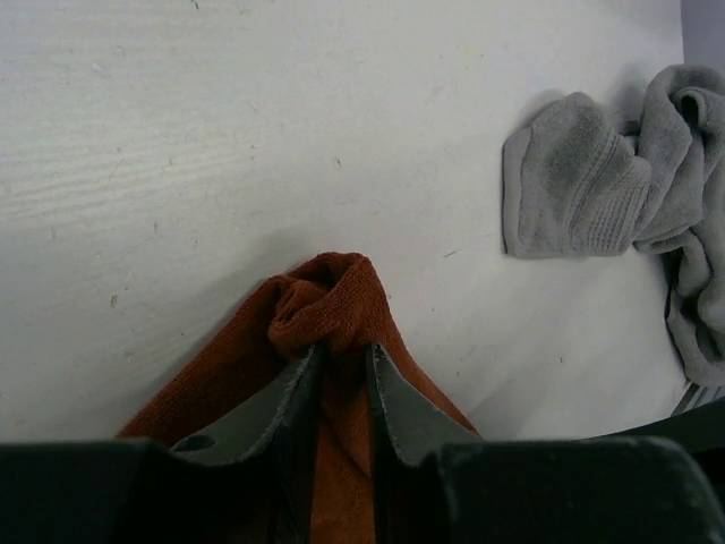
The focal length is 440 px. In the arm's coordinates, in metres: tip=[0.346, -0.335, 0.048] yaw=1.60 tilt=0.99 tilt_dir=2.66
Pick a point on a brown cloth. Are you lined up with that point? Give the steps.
Brown cloth: pixel (331, 300)
Going straight down, the gripper lands at: (291, 333)
Offset right in the image ~ -0.007 m (as if seen from straight overhead; perspective puts the point's pixel right of the landing spot)
Offset up in the image ~ 0.017 m
Image right, in the arm's axes = (cos(yaw), sin(yaw)) = (cos(1.60), sin(1.60)) = (-0.029, 1.000)
Image up, in the arm's axes = (-sin(yaw), cos(yaw)) = (-1.000, -0.029)
Move = offset right * image right + offset up * image up = -0.007 * (-0.029, 1.000) + 0.017 * (-1.000, -0.029) = (-0.017, -0.007) m
Target = tip + move = (0.346, -0.335) + (-0.017, -0.007) = (0.329, -0.342) m
Length of the move = sqrt((-0.017)**2 + (-0.007)**2) = 0.018 m
Lined up (within 0.02 m)? 0.018 < 0.02, so yes
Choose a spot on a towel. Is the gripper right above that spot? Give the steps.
Towel: pixel (590, 189)
Going straight down, the gripper lands at: (291, 333)
Offset right in the image ~ 0.203 m
Offset up in the image ~ 0.078 m
Image right, in the arm's axes = (cos(yaw), sin(yaw)) = (cos(1.60), sin(1.60)) = (-0.029, 1.000)
Image up, in the arm's axes = (-sin(yaw), cos(yaw)) = (-1.000, -0.029)
Move = offset right * image right + offset up * image up = 0.203 * (-0.029, 1.000) + 0.078 * (-1.000, -0.029) = (-0.084, 0.201) m
Target = tip + move = (0.346, -0.335) + (-0.084, 0.201) = (0.262, -0.134) m
Length of the move = sqrt((-0.084)**2 + 0.201**2) = 0.218 m
Lined up (within 0.02 m)? 0.218 >= 0.02, so no
